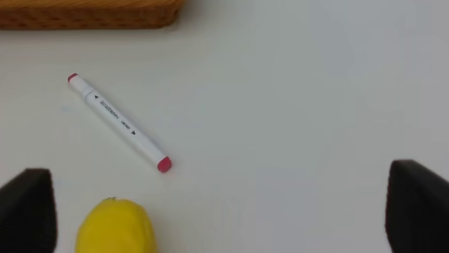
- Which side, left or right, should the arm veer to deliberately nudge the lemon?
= left
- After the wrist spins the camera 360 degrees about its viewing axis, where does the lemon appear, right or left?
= left
